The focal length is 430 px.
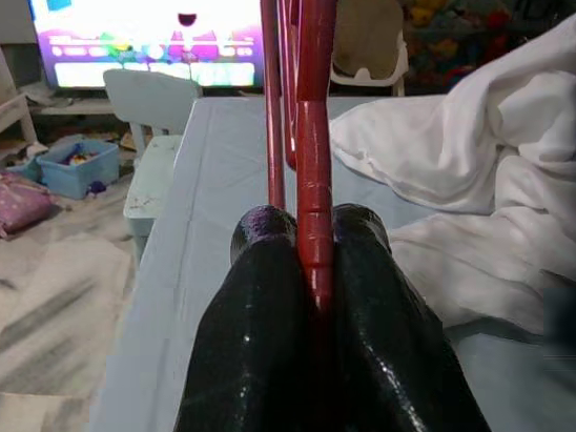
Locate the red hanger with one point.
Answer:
(301, 78)

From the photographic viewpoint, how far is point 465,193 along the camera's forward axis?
304 mm

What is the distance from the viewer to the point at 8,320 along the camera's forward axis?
1175mm

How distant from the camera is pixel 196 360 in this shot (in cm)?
6.1

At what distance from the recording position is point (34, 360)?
3.492 ft

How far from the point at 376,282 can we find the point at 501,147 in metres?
0.29

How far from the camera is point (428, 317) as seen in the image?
0.06 m

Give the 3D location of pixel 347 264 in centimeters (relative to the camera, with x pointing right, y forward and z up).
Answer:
(1.0, 7.0, -0.8)

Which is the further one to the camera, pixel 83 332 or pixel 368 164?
pixel 83 332

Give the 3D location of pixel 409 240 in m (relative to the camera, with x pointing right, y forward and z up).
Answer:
(0.069, 0.243, -0.014)

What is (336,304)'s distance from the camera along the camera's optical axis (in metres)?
0.07

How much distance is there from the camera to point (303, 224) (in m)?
0.08

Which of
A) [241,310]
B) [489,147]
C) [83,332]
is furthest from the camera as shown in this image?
[83,332]

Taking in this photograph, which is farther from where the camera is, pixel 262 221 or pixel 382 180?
pixel 382 180

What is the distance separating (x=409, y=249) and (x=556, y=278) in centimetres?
7.5

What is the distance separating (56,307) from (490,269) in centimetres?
129.3

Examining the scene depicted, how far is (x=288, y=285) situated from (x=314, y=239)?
0.48 inches

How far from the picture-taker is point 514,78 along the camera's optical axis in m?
0.31
